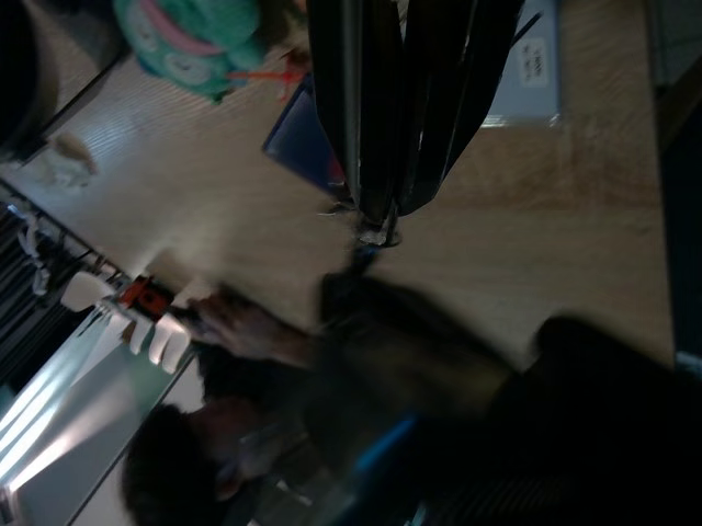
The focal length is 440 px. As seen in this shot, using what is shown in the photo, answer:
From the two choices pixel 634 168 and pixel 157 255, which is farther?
pixel 157 255

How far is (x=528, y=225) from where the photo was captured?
25.5cm

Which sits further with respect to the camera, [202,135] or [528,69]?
[202,135]

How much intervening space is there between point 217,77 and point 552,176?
187mm

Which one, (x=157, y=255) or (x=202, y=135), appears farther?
(x=157, y=255)

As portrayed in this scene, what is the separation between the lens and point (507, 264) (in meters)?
0.294

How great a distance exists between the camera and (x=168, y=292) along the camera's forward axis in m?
0.965

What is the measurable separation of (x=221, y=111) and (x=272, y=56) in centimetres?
8.1

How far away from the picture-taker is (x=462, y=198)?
265 mm

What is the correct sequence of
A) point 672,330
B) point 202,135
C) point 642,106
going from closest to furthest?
1. point 642,106
2. point 672,330
3. point 202,135

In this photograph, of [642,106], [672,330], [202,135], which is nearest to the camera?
[642,106]

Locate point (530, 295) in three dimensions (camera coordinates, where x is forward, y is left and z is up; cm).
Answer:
(30.6, -12.4, -1.7)

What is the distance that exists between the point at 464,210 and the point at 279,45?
0.473ft

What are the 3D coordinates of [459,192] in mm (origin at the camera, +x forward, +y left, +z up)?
(262, -63, 48)

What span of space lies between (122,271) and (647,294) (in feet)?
3.597

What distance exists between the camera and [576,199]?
22.3 cm

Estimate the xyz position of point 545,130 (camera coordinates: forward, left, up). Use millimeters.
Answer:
(201, -89, 66)

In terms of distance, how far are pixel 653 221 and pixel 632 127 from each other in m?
0.056

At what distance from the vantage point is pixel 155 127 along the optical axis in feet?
1.236

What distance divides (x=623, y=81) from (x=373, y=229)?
136 millimetres

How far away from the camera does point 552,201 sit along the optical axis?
232 millimetres

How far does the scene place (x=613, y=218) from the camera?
22.1cm

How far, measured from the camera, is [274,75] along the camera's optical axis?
0.246 metres
